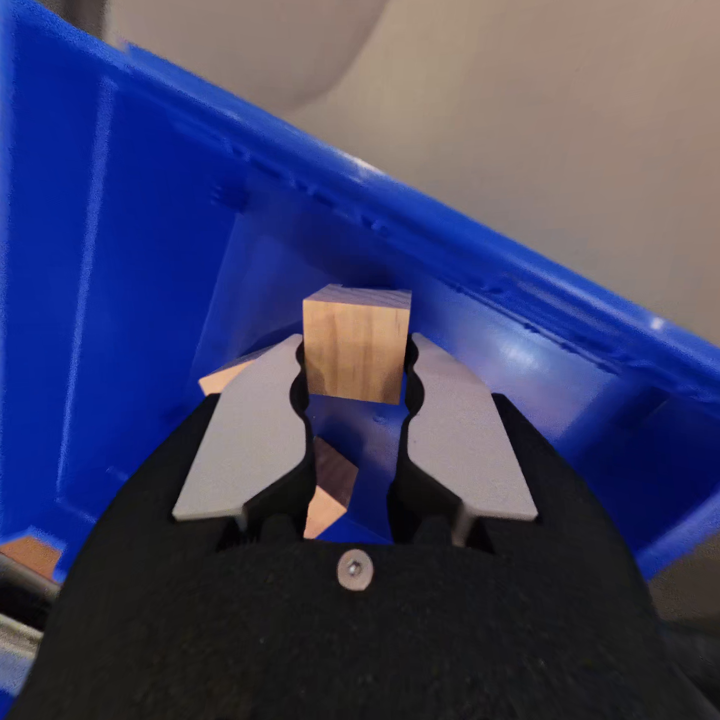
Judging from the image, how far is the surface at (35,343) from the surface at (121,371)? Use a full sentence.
The surface at (121,371) lies at a distance from the surface at (35,343) of about 45 millimeters.
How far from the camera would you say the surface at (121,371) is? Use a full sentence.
Seen from the camera, the surface at (121,371) lies at a depth of 160 millimeters.
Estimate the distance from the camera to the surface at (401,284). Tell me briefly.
The surface at (401,284) is at a depth of 171 millimeters.
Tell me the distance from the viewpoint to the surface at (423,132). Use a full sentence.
Relative to the camera, the surface at (423,132) sits at a depth of 149 millimeters.
